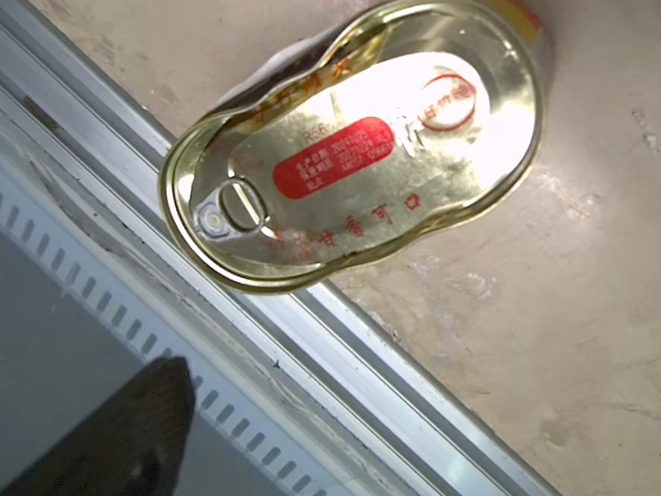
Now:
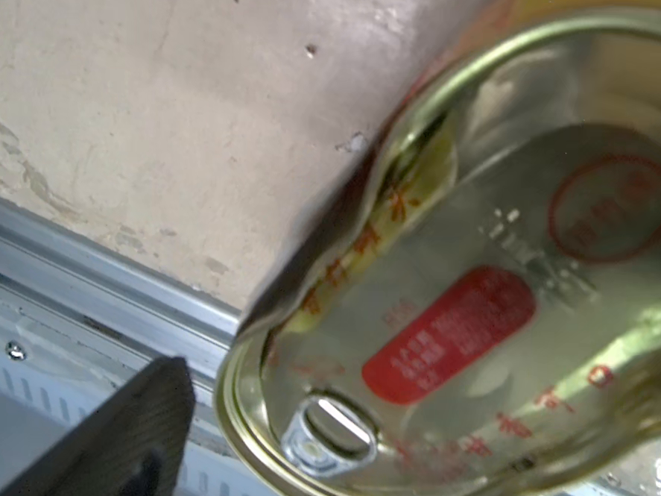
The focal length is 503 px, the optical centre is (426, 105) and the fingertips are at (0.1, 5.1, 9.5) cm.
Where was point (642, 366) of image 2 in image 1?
[435, 203]
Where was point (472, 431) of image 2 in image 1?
[328, 226]
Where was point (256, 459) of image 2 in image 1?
[171, 220]
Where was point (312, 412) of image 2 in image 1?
[226, 192]
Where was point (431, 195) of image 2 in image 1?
[359, 68]
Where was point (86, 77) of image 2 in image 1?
out of view
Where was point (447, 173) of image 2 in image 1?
[373, 59]
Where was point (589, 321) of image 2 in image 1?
[415, 162]
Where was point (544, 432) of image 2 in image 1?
[370, 236]
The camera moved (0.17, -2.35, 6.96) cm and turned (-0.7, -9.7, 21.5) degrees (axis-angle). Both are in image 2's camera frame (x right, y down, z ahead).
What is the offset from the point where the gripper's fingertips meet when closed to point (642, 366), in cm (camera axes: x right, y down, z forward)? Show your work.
Match in image 1: (435, 203)
Lens distortion: small
Corrected for the turn = (435, 203) rotated by (0.7, 9.7, -21.5) degrees = (554, 173)
Parallax in y = 173 - 366 = -193 px
Pixels from centre = 173 - 105 = 68 px
Depth = (focal length * move down - pixels from centre * move ahead) / parallax = (503 * (-2.35) - 68 * 6.96) / (-193) = (-1182.05 - 473.28) / (-193) = -1655.33 / (-193) = 8.6 cm
Right of the camera ≈ 3.7 cm
Down from the camera ≈ 4.1 cm
From the fingertips = (right, down, depth) - fingertips = (3.7, 4.1, 8.6) - (0.1, 5.1, 9.5) = (3.6, -1.0, -0.9) cm
Between the fingers? maybe
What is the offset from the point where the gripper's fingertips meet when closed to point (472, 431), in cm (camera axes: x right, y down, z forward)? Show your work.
Match in image 1: (328, 226)
Lens distortion: small
Corrected for the turn = (328, 226) rotated by (0.7, 9.7, -21.5) degrees = (462, 230)
Parallax in y = 230 - 431 = -201 px
Pixels from centre = 230 - 105 = 125 px
Depth = (focal length * move down - pixels from centre * move ahead) / parallax = (503 * (-2.35) - 125 * 6.96) / (-201) = (-1182.05 - 870) / (-201) = -2052.05 / (-201) = 10.2 cm
Right of the camera ≈ 0.9 cm
Down from the camera ≈ 6.2 cm
From the fingertips = (right, down, depth) - fingertips = (0.9, 6.2, 10.2) - (0.1, 5.1, 9.5) = (0.8, 1.1, 0.7) cm
Between the fingers? maybe
